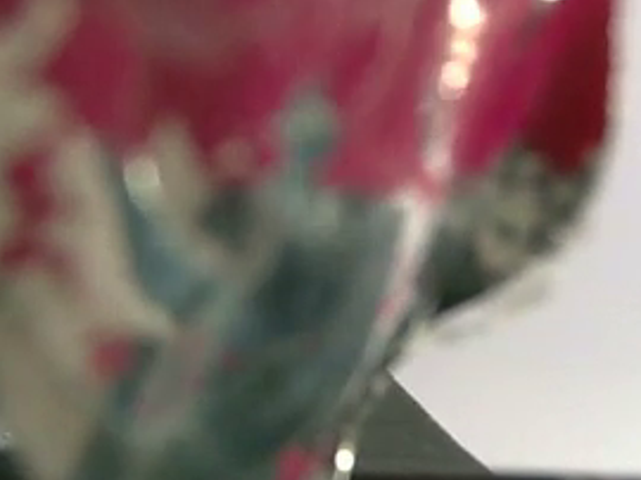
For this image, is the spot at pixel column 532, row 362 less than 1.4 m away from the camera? yep
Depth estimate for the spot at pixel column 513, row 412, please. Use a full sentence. The spot at pixel column 513, row 412 appears at a camera distance of 0.697 m.
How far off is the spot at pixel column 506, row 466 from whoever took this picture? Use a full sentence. The range from the camera to the spot at pixel column 506, row 466 is 0.696 m.
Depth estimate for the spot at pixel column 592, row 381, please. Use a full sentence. Along the camera's viewing axis, the spot at pixel column 592, row 381 is 0.682 m out.
